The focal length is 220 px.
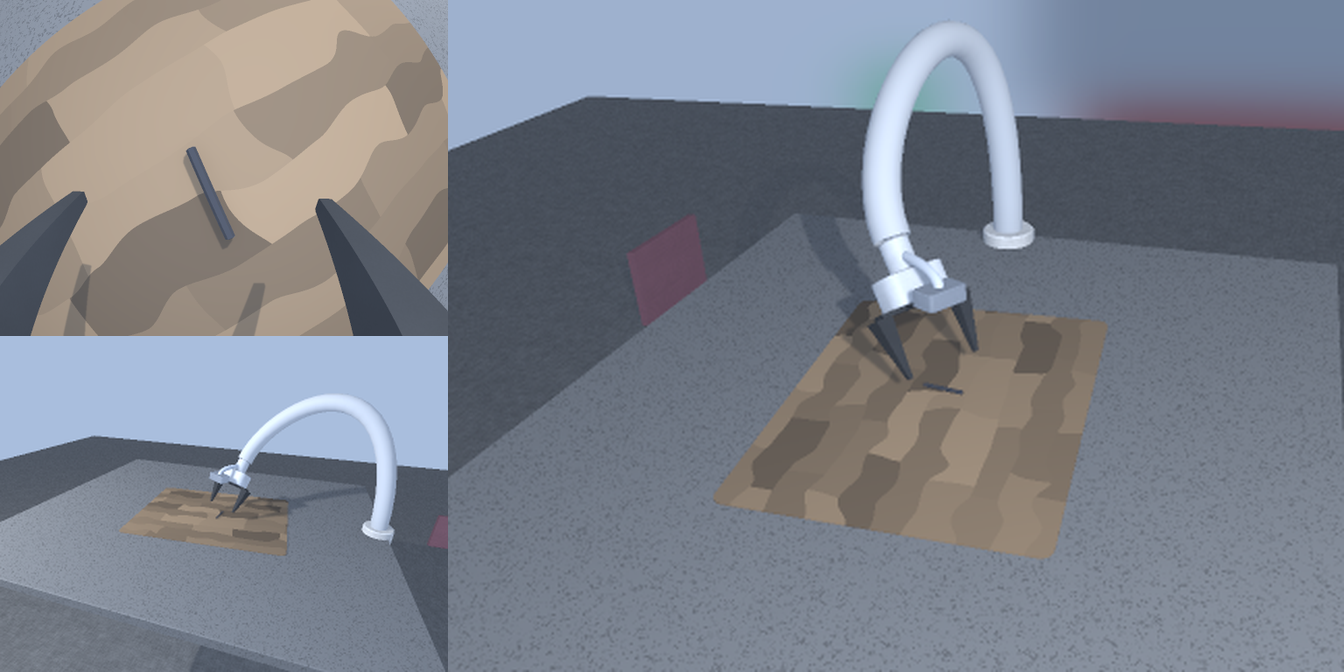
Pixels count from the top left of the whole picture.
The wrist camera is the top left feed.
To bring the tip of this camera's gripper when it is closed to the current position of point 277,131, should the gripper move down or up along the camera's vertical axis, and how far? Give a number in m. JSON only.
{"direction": "up", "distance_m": 0.037}

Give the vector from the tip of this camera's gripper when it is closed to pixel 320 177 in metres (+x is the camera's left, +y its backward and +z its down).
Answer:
(-0.072, -0.039, -0.009)

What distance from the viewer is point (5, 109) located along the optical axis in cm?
12.5

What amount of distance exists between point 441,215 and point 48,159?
0.330 metres

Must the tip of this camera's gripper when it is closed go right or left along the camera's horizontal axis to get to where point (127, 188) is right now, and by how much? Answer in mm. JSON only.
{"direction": "left", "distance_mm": 46}

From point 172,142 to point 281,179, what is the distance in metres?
0.068

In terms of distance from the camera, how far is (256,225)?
12.7 cm

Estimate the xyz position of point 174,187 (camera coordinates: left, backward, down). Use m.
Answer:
(0.029, -0.127, 0.011)

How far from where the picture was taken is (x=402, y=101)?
14.0 cm

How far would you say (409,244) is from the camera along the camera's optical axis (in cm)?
13.0

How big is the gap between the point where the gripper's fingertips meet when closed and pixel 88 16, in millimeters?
183

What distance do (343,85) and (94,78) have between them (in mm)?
177

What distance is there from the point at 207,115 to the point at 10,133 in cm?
16.9

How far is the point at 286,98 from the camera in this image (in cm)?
13.4

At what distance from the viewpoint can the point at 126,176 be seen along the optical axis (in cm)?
12.6

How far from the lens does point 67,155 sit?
125 mm

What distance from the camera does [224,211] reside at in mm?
127

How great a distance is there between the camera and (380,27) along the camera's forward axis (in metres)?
0.147

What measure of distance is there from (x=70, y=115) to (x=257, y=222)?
0.474 ft

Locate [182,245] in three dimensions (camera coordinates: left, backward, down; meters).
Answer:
(0.024, -0.124, 0.045)

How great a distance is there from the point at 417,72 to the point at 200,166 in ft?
0.729

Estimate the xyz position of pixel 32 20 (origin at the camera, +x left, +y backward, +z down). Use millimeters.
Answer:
(201, -135, -155)
